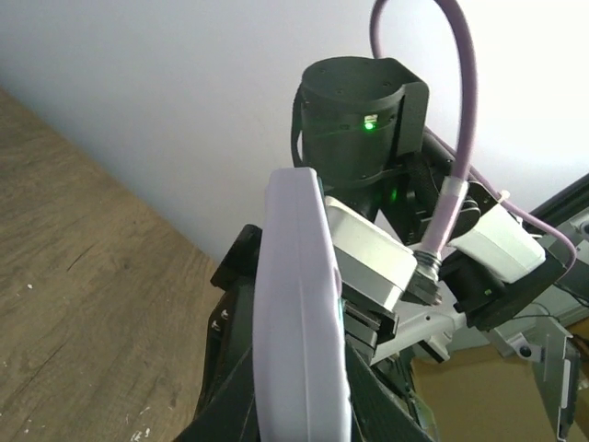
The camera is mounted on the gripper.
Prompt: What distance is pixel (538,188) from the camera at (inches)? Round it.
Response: 28 inches

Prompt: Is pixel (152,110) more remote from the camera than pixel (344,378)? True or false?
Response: true

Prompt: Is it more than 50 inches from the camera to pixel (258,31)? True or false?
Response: false

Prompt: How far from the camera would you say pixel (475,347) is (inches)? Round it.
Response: 133 inches

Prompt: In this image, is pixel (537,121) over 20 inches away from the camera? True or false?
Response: true

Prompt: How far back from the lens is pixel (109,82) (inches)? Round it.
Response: 25 inches

